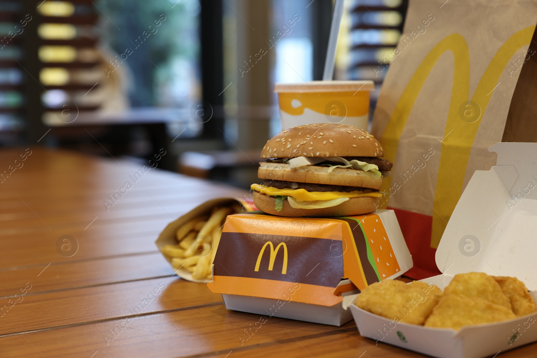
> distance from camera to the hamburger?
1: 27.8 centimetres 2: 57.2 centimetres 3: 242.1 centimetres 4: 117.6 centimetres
2: 57.2 centimetres
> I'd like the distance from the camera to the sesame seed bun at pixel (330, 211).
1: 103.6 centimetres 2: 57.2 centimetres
2: 57.2 centimetres
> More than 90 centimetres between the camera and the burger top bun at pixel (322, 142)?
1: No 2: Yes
1: No
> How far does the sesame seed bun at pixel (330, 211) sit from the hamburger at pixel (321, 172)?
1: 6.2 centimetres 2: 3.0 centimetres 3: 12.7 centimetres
2: 3.0 centimetres
